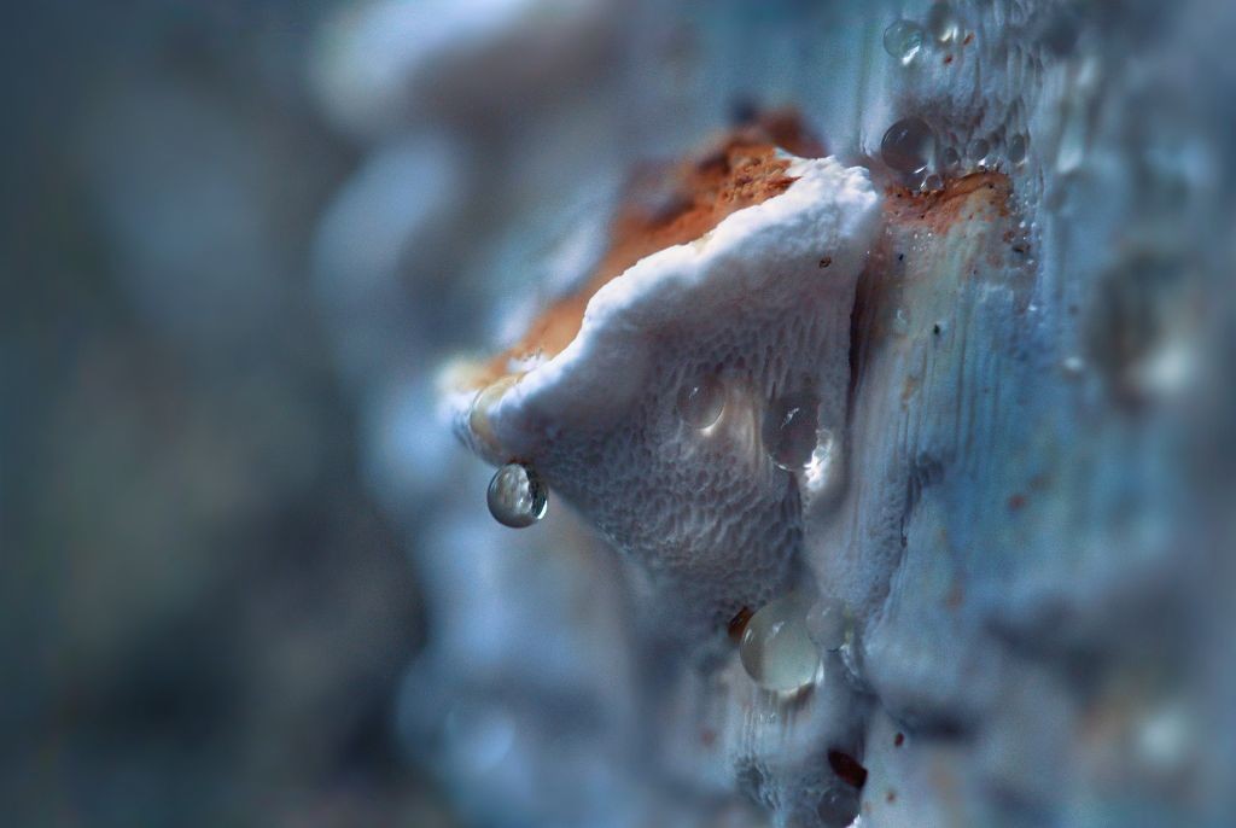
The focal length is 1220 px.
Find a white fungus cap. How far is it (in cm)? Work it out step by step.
Position in the image: (664, 345)
Opposite edges: (605, 530), (841, 167)
Size in pixels = sqrt((841 - 605)^2 + (530 - 167)^2) = 433 px
True size ≈ 1.3 cm
Depth = focal length * true size / size in pixels = 1220 * 1.3 / 433 = 3.7 cm
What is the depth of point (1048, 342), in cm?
3.3
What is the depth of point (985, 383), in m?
0.034
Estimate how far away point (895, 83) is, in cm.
3.9
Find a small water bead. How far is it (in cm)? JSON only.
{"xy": [780, 645], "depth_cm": 4.1}
